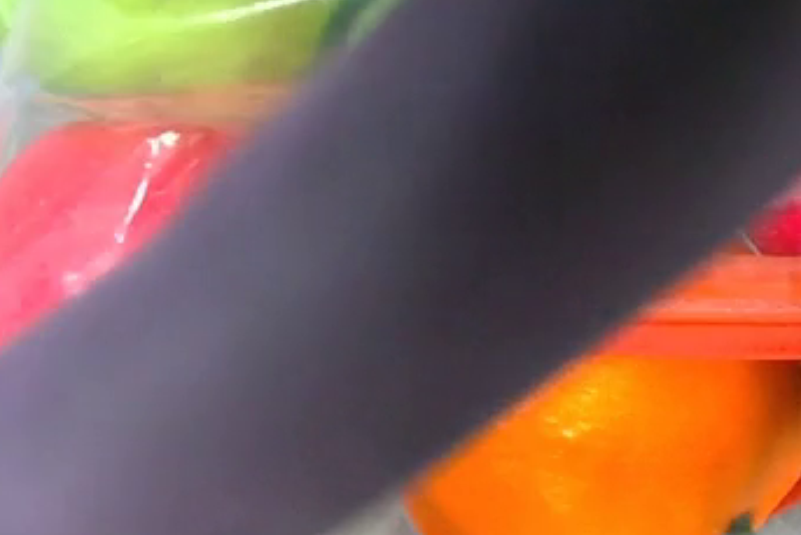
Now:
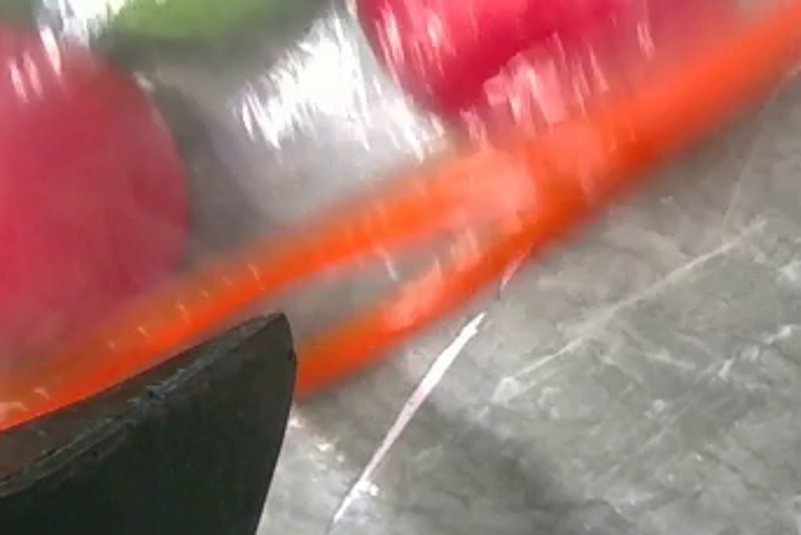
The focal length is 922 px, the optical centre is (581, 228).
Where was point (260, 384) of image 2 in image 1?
on the gripper
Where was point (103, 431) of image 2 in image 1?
on the gripper
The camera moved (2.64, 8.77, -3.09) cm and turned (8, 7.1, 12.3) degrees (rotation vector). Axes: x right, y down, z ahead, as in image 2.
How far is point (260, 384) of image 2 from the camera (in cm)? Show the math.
In image 1: it moves with the camera, so can't triangulate
Depth by eye: about 13.6 cm
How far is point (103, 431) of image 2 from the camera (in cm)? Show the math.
In image 1: it moves with the camera, so can't triangulate
Depth by eye: about 9.6 cm
